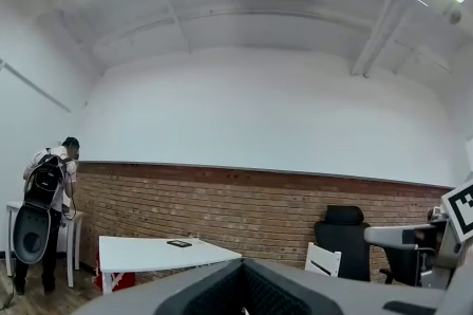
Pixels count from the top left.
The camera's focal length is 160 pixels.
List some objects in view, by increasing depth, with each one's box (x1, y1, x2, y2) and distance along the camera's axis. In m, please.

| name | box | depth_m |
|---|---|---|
| black office chair | [315, 205, 371, 281] | 1.163 |
| red bag | [95, 251, 135, 292] | 1.241 |

